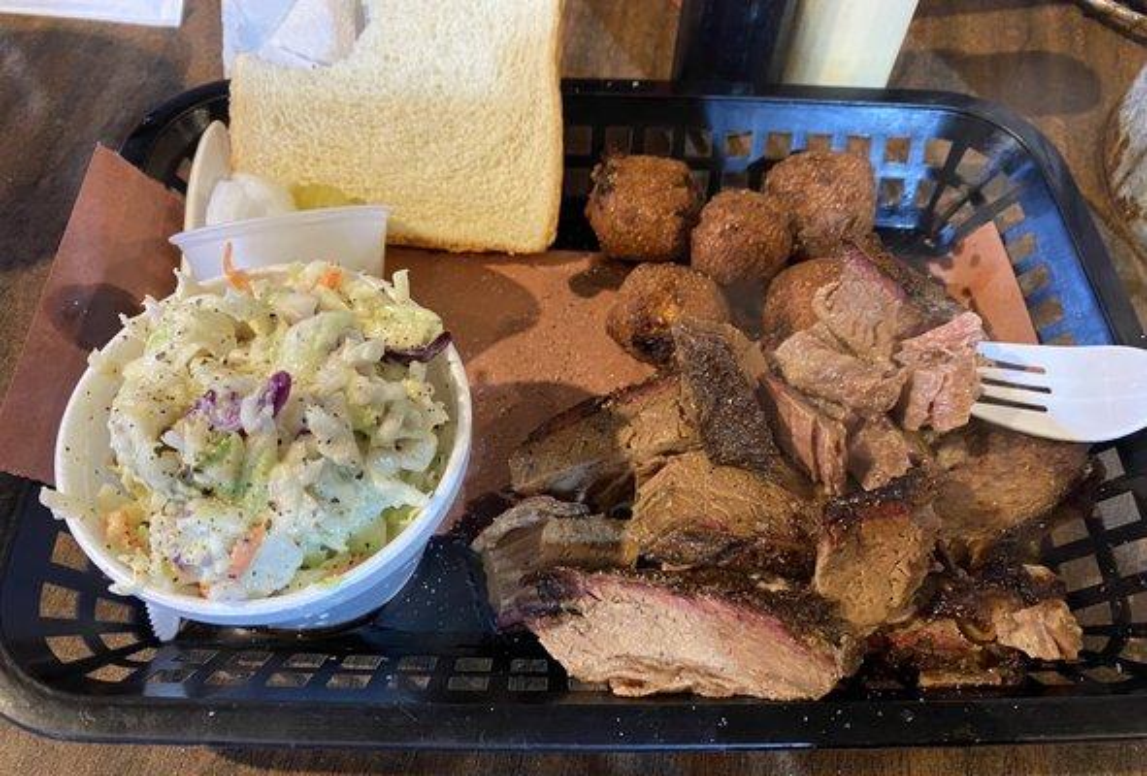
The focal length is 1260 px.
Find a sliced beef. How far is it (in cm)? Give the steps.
Position in the image: (689, 635)
Edges: (530, 615), (856, 654)
Span in the image = sqrt((856 - 530)^2 + (654 - 615)^2) = 328 px
Real span ≈ 8.7 cm
Depth = focal length * real span / span in the image = 1260 * 8.7 / 328 = 33.4 cm
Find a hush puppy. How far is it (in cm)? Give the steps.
Position in the image: (660, 309)
Edges: (610, 334), (715, 284)
Span in the image = sqrt((715 - 610)^2 + (334 - 284)^2) = 116 px
Real span ≈ 3.6 cm
Depth = focal length * real span / span in the image = 1260 * 3.6 / 116 = 39.1 cm
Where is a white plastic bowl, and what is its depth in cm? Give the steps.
Position in the image: (272, 610)
Edges: (59, 485), (431, 532)
Span in the image = sqrt((431 - 59)^2 + (532 - 485)^2) = 375 px
Real span ≈ 9.8 cm
Depth = focal length * real span / span in the image = 1260 * 9.8 / 375 = 32.9 cm
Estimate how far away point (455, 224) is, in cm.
43.3
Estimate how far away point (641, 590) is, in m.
0.336
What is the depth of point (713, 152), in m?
0.441
